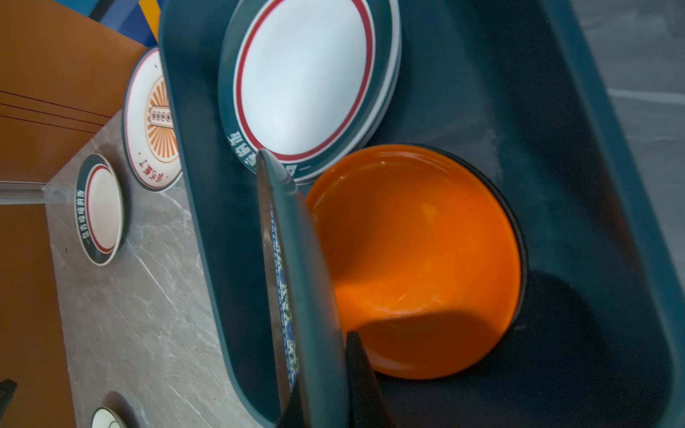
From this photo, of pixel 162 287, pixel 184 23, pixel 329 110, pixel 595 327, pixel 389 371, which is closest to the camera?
pixel 595 327

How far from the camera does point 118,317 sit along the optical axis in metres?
0.433

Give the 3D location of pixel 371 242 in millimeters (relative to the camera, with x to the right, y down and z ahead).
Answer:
(27, 24, 176)

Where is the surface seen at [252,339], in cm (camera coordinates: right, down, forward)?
(-7.0, 10.6, 20.6)

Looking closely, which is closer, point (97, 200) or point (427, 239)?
point (427, 239)

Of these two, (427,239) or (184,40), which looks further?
(184,40)

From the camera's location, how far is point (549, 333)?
0.143 metres

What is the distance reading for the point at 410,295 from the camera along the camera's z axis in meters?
0.167

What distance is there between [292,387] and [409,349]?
0.127 meters

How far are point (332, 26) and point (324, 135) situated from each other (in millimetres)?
82

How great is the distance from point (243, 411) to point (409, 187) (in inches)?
12.59

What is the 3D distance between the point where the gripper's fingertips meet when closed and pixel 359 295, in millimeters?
93

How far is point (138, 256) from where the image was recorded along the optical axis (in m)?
0.390

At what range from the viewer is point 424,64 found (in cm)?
17.8

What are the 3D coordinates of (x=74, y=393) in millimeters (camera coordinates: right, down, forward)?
(-596, 400, 550)

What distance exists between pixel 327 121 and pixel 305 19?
0.288 feet

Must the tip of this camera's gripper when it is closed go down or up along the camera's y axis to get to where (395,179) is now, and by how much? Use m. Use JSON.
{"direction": "up", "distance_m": 0.068}

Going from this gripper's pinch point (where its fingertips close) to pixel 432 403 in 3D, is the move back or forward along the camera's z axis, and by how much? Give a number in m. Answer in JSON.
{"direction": "forward", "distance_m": 0.050}

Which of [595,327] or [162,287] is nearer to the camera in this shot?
[595,327]

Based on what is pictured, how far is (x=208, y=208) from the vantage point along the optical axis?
208 mm

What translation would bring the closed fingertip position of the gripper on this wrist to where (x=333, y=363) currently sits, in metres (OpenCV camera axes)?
(0.001, -0.009, -0.026)

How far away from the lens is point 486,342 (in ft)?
0.470

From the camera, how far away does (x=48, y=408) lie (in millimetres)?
544

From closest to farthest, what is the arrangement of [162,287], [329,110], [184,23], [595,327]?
[595,327], [329,110], [184,23], [162,287]

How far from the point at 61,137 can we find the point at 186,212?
373 millimetres

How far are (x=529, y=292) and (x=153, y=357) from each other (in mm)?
503

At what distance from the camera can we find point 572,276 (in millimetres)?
135
